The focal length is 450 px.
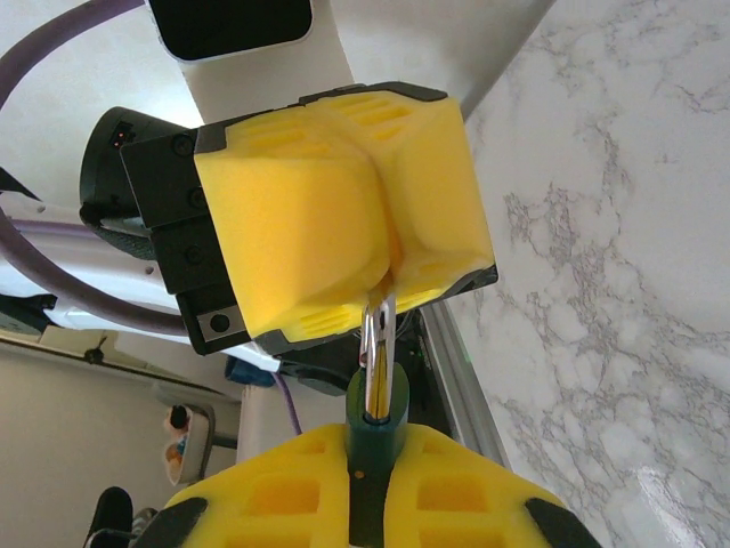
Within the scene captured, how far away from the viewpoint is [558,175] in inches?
15.36

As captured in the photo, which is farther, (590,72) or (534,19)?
(534,19)

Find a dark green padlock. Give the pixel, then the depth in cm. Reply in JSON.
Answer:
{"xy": [376, 452], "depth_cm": 7.4}

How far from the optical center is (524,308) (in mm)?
372

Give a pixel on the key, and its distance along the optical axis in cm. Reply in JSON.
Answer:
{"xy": [381, 331], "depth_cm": 7.0}

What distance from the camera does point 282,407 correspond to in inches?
30.64

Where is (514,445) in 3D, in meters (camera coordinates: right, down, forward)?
(0.112, 0.125, 0.333)

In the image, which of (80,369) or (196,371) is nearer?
(196,371)

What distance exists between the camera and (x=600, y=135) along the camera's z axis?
36.3 cm

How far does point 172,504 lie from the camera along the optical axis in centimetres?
6.3

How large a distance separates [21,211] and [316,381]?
0.830ft

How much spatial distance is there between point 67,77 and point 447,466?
2.141 ft

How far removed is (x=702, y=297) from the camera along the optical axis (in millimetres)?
256

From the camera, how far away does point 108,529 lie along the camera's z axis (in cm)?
132.3

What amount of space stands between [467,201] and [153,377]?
354.2 centimetres

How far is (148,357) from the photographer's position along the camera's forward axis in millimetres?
2150

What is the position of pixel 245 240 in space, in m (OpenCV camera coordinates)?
(-0.019, -0.006, 0.073)

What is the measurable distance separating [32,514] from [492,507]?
3.082 metres
